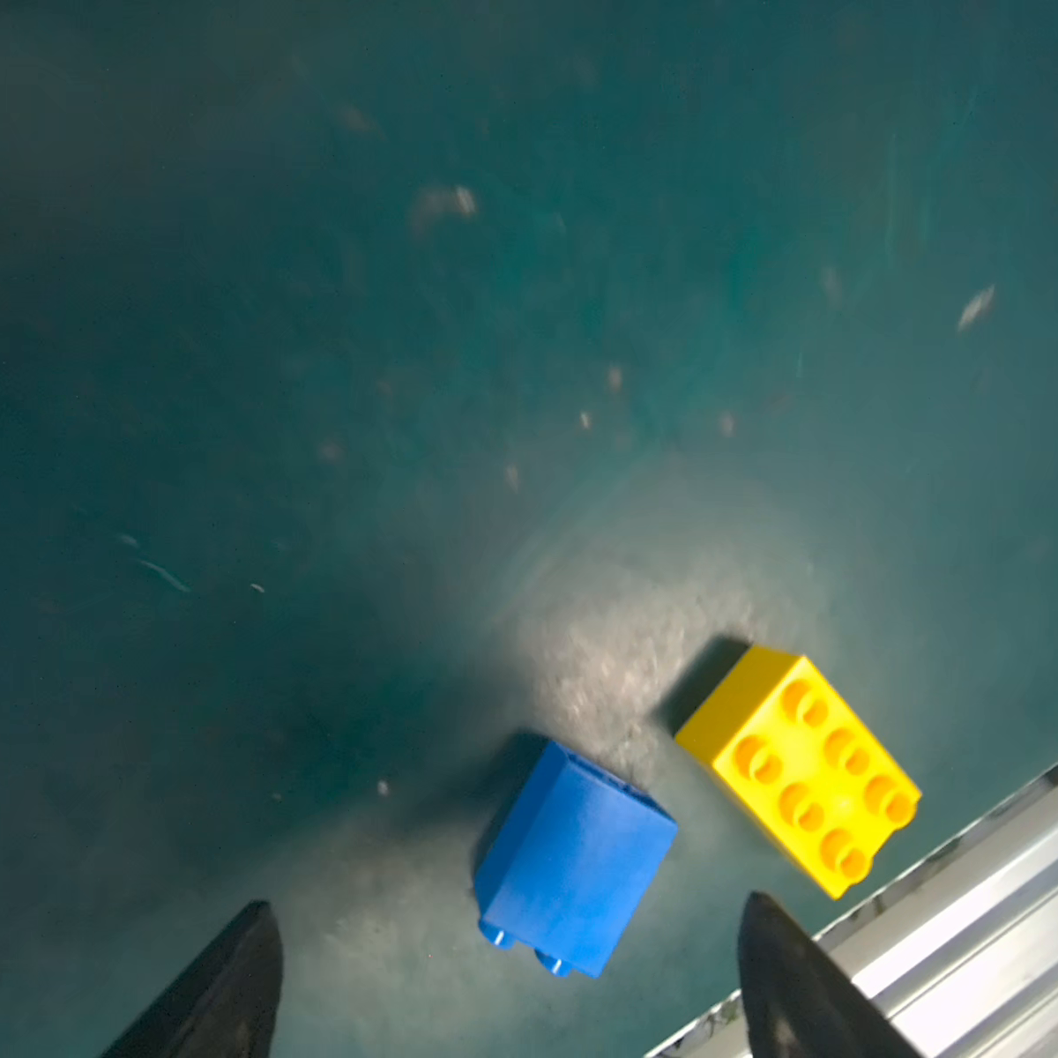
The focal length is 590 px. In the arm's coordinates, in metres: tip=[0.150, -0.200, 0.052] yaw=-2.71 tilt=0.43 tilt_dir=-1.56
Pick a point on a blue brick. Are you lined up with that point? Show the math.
Blue brick: pixel (584, 839)
Spot straight below the gripper: (467, 784)
Error right in the picture ≈ 0.023 m
Error up in the picture ≈ -0.006 m
Picture right, in the arm's axes = (cos(yaw), sin(yaw)) = (cos(-2.71), sin(-2.71)) = (-0.908, -0.418)
Picture up, in the arm's axes = (-sin(yaw), cos(yaw)) = (0.418, -0.908)
Move = error right · picture right + error up · picture up = 0.023 · (-0.908, -0.418) + (-0.006) · (0.418, -0.908) = (-0.023, -0.004) m
Target = tip + move = (0.150, -0.200) + (-0.023, -0.004) = (0.127, -0.204) m
Distance to move = √((-0.023)² + (-0.004)²) = 0.023 m
Lined up (within 0.02 m)? 0.023 ≥ 0.02, so no
